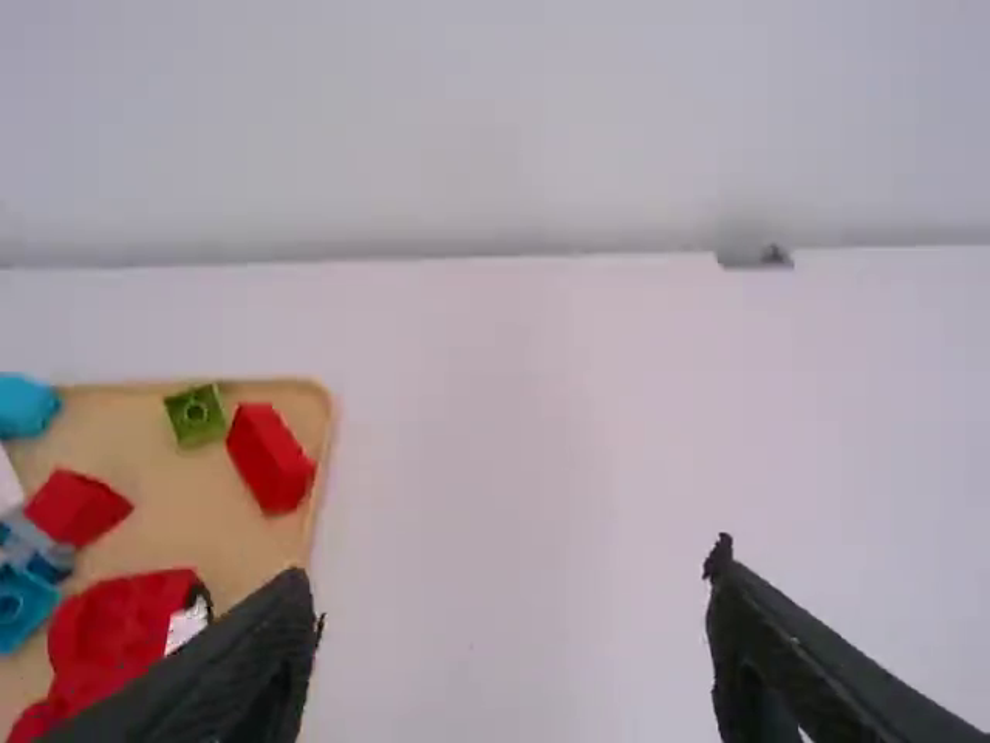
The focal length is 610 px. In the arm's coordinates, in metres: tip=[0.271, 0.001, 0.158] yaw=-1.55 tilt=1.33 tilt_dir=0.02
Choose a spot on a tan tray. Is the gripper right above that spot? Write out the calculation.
Tan tray: pixel (203, 513)
Where the gripper would land: below the image
Gap right in the image: about -0.177 m
Gap up in the image: about 0.163 m
Image right, in the arm's axes = (cos(yaw), sin(yaw)) = (cos(-1.55), sin(-1.55)) = (0.021, -1.000)
Image up, in the arm's axes = (-sin(yaw), cos(yaw)) = (1.000, 0.021)
Move = gap right * image right + gap up * image up = -0.177 * (0.021, -1.000) + 0.163 * (1.000, 0.021) = (0.159, 0.180) m
New position = tip + move = (0.271, 0.001) + (0.159, 0.180) = (0.430, 0.181) m
Distance to move = sqrt(0.159^2 + 0.180^2) = 0.240 m
Lined up (within 0.02 m)? 0.240 >= 0.02, so no
